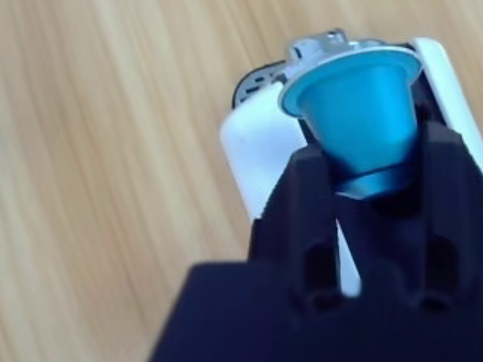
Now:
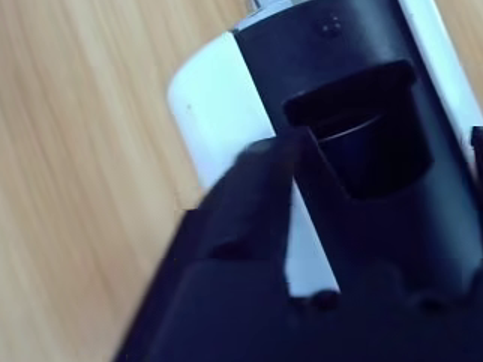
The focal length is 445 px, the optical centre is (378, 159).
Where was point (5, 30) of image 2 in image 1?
[48, 60]
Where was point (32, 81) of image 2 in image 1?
[71, 107]
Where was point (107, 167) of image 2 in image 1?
[138, 187]
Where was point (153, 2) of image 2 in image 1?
[184, 35]
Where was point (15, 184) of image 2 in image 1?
[53, 201]
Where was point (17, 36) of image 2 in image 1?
[59, 66]
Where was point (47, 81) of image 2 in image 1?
[85, 107]
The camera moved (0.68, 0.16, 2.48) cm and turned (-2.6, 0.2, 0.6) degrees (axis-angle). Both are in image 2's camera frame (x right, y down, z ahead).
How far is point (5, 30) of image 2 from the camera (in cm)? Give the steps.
In image 1: (48, 60)
Lens distortion: too large to triangulate
Depth ≈ 30.1 cm
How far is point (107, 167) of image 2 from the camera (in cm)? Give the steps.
In image 1: (138, 187)
Lens distortion: small
With the camera's turn undone = (138, 187) rotated by (2.6, -0.2, -0.6) degrees = (137, 169)
Shift in x = 137 - 107 = 30 px
Pixels from centre = 137 - 378 = -241 px
Depth = (focal length · move right - pixels from centre · move ahead) / shift = (445 · 0.68 - (-241) · 2.48) / 30 = (302.6 - (-597.68)) / 30 = 900.28 / 30 = 30.0 cm
